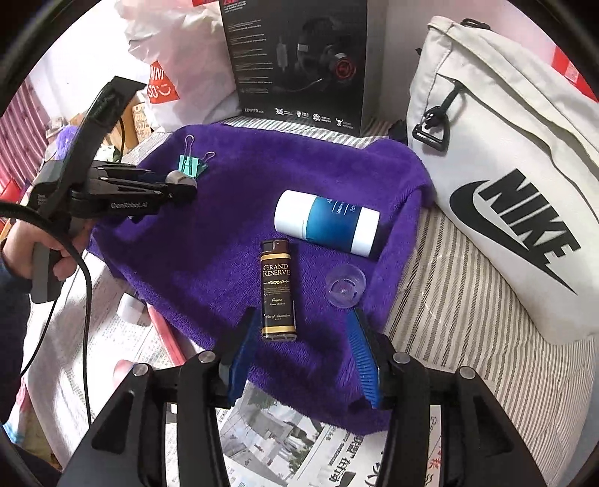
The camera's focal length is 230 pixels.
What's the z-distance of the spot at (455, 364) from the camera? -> 131 millimeters.
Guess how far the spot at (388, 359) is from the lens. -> 75 millimeters.
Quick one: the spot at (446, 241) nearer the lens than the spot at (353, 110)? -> Yep.
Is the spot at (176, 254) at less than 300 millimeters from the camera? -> Yep.
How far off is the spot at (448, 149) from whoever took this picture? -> 150 millimeters.
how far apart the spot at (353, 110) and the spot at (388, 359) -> 289 millimeters.
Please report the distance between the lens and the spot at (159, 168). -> 257 millimeters.
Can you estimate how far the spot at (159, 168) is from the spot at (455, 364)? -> 394 millimeters.
